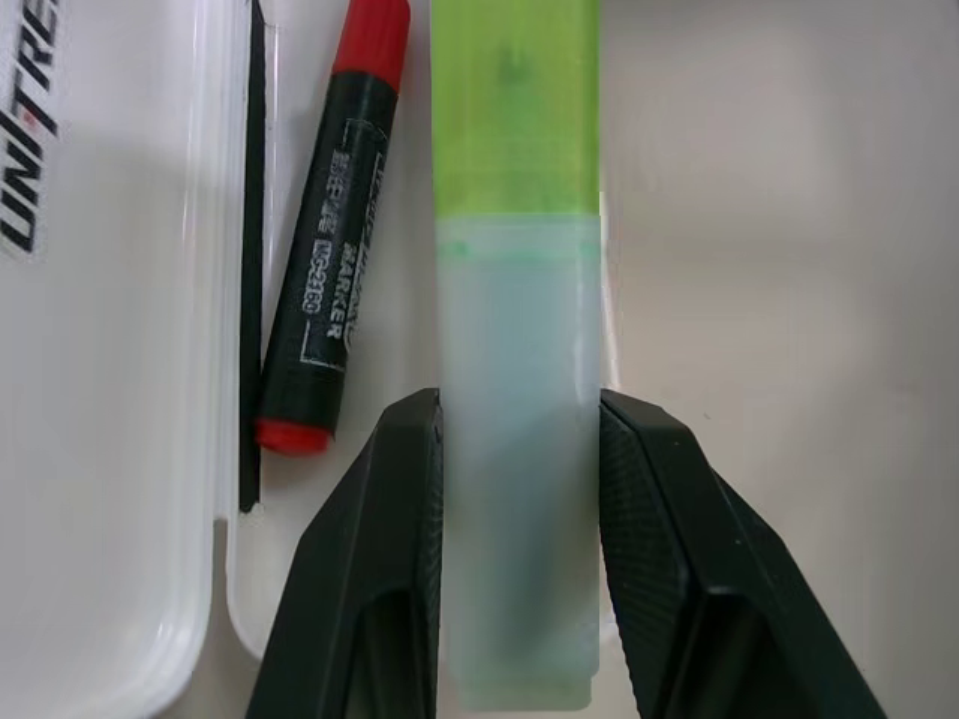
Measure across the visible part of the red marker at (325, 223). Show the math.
Actual size ≈ 1.7 cm
Edges: (298, 218), (370, 232)
Size in the image = √((370 − 298)² + (232 − 218)²) = 73 px
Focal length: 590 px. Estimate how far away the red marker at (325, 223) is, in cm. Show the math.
Depth = focal length × actual size ÷ size in the image = 590 × 1.7 ÷ 73 = 13.7 cm
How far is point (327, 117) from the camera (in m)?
0.140
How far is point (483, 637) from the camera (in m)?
0.091
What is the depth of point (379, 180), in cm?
14.6
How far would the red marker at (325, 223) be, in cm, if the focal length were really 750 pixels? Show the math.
Depth = focal length × actual size ÷ size in the image = 750 × 1.7 ÷ 73 = 17.5 cm
